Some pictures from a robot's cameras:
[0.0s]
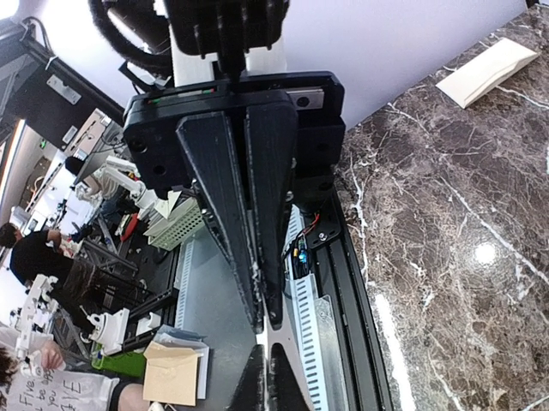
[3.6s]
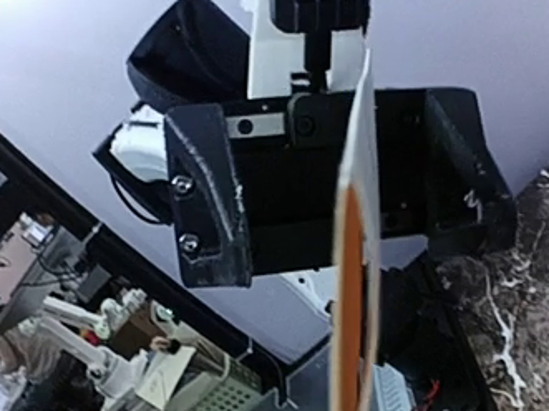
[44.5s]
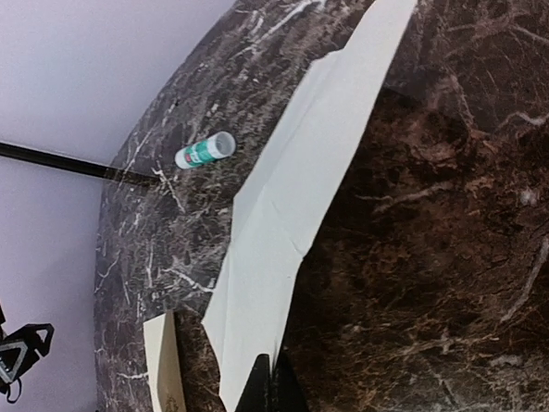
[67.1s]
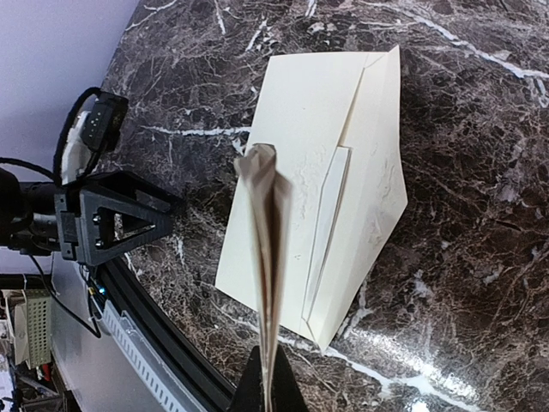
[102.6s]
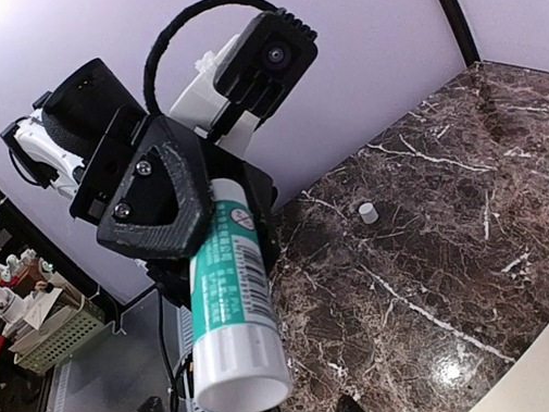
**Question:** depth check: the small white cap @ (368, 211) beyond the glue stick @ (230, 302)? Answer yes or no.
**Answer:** yes

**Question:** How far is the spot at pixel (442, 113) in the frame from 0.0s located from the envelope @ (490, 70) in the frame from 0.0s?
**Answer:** 14.6 cm

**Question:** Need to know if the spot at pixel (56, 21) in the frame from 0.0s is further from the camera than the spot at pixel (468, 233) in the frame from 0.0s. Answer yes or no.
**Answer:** yes

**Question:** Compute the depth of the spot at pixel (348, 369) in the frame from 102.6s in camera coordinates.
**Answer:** 38.5 cm

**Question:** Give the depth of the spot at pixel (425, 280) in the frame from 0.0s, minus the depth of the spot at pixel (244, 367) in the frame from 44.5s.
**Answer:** 12.1 cm

